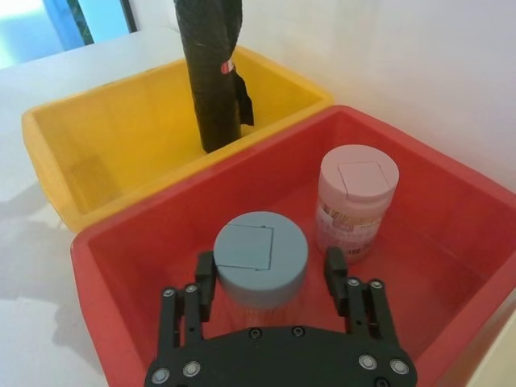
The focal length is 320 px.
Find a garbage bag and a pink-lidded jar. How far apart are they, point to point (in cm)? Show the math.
Garbage bag: at (211, 72), depth ≈ 26.5 cm
Pink-lidded jar: at (356, 202), depth ≈ 19.0 cm
Difference in the image plane ≈ 14.5 cm
Depth difference = 26.5 − 19.0 = 7.5 cm
Distance = √(difference in the image plane² + depth difference²) = √(14.5² + 7.5²) = 16.3 cm
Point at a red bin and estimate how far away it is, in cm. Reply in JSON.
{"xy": [138, 243], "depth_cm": 21.2}
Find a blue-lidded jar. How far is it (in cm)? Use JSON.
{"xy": [260, 256], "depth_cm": 16.4}
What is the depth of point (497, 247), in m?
0.21
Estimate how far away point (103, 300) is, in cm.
16.1
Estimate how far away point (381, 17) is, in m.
0.27
